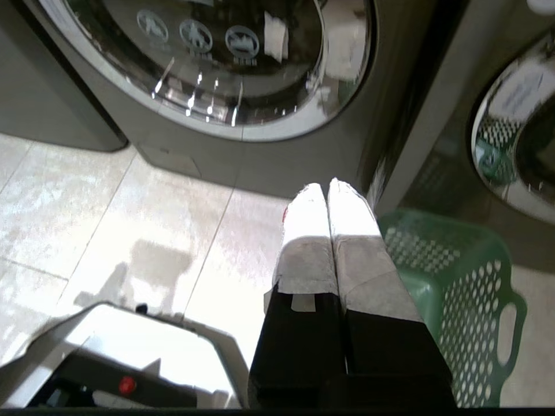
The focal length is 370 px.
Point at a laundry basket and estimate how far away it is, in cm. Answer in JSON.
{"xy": [448, 255], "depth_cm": 83.7}
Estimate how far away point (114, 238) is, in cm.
103.5
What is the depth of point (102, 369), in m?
0.675
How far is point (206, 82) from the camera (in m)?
0.686
